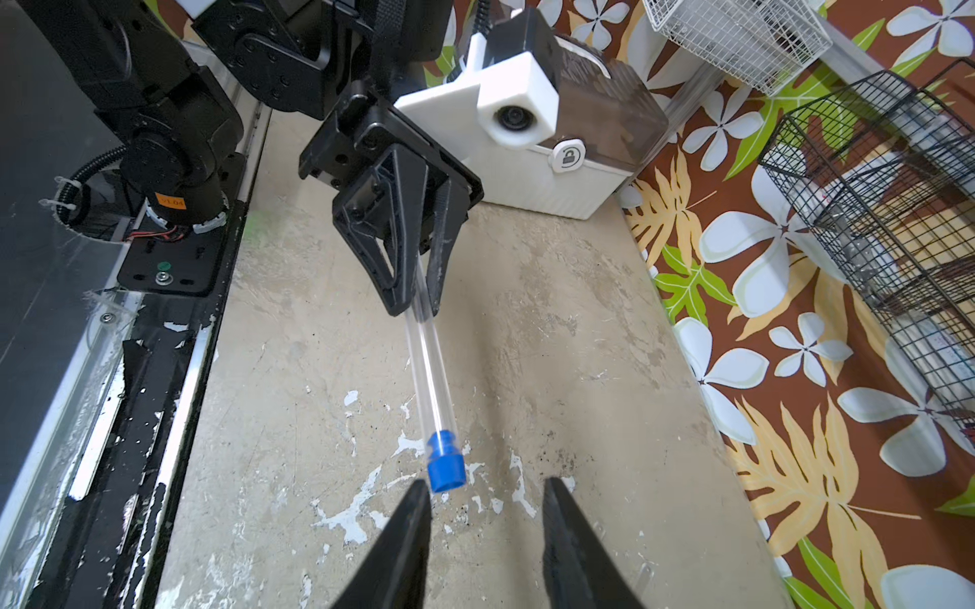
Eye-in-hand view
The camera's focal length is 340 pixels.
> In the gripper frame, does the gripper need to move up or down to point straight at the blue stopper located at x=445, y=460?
down
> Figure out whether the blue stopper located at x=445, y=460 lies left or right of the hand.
left
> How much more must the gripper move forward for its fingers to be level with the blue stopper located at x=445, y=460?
3.2 centimetres
